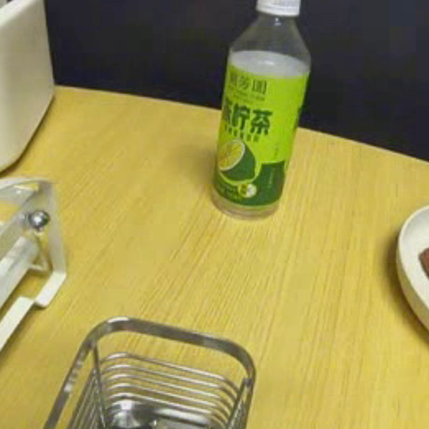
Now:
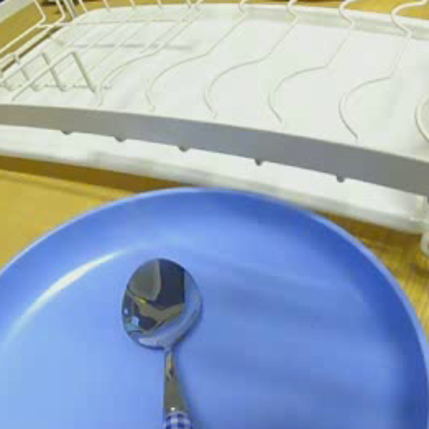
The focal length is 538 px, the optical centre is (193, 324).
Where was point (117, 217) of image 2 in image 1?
out of view
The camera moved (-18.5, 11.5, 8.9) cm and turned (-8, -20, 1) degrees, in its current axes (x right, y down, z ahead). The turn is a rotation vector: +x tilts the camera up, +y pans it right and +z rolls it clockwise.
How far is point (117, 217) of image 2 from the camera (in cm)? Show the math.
In image 1: out of view, so can't triangulate
Estimated depth ≈ 22.8 cm
